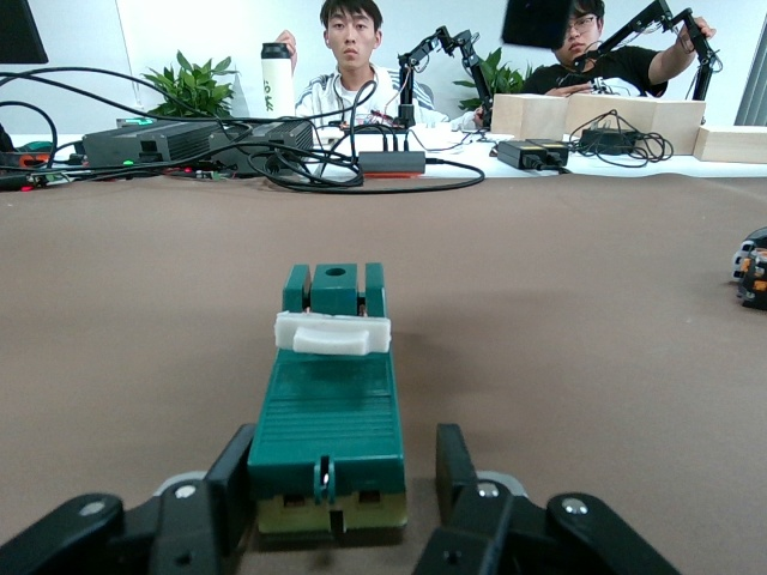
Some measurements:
width of the narrow dark green block (inches) = 1.7
spatial distance the white slider at x=332, y=334 to the narrow dark green block at x=330, y=413 (inches) = 1.0
